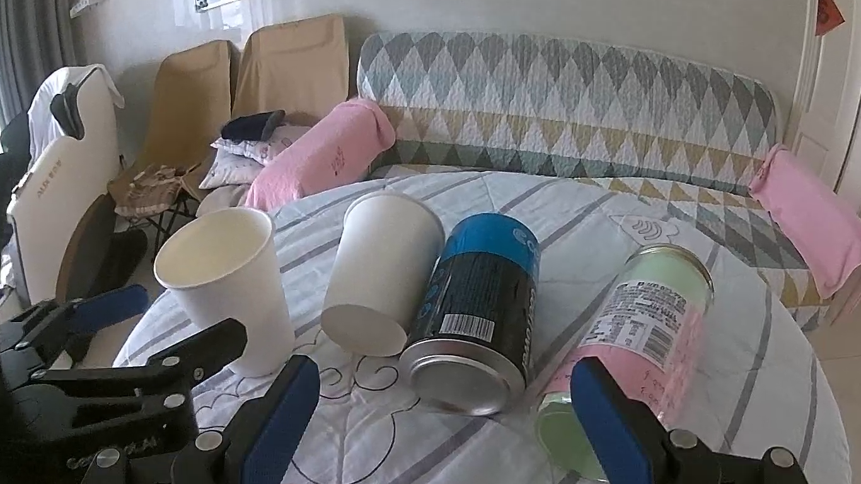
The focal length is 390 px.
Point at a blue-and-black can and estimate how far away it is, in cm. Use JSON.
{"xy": [466, 359], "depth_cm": 17.1}
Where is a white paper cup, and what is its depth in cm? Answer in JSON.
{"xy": [231, 285], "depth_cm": 16.8}
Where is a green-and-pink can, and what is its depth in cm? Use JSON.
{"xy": [644, 334], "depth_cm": 15.8}
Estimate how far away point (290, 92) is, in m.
1.34
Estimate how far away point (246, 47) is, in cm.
128.8
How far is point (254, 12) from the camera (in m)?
1.24
